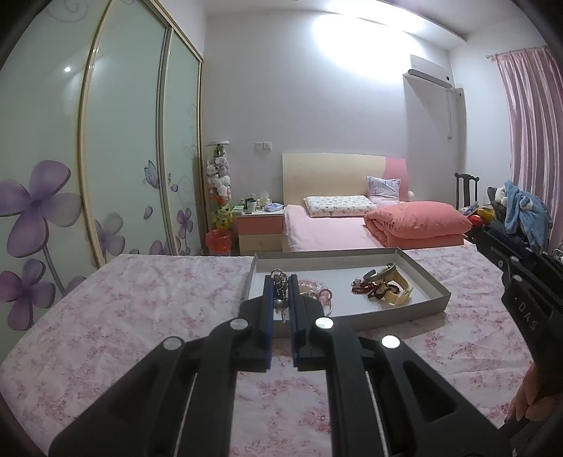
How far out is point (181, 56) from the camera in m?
1.327

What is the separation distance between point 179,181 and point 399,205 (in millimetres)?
1760

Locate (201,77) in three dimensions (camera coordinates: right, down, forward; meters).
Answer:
(-0.913, -1.725, 1.895)

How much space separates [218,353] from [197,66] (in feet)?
8.735

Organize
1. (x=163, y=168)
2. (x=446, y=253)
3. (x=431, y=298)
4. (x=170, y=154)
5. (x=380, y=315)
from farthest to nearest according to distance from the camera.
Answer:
(x=170, y=154) > (x=163, y=168) > (x=446, y=253) > (x=431, y=298) > (x=380, y=315)

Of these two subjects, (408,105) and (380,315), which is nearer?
(380,315)

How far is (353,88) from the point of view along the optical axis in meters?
1.999

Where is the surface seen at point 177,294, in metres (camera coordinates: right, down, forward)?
(-0.191, 0.121, 0.353)

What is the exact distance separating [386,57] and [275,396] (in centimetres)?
319.6

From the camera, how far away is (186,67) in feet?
4.918

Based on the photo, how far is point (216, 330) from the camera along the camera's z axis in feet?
0.241

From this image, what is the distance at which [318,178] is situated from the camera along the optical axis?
7.301 ft

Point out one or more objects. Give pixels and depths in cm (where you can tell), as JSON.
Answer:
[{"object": "cream bangle", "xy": [384, 290]}, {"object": "grey shallow tray", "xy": [422, 302], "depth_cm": 25.3}, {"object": "pink floral bedspread", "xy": [141, 316], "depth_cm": 28.0}, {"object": "folded coral quilt", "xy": [417, 220], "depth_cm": 115.5}, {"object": "pink bead bracelet", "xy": [313, 285]}, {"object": "red bin", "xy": [218, 243], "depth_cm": 200.0}]

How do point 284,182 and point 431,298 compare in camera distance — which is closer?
point 431,298

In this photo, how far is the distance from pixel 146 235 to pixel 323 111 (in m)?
2.078

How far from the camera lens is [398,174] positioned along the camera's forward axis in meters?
2.209

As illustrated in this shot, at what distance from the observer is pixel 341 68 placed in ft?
6.301

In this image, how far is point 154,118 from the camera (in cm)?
119.9
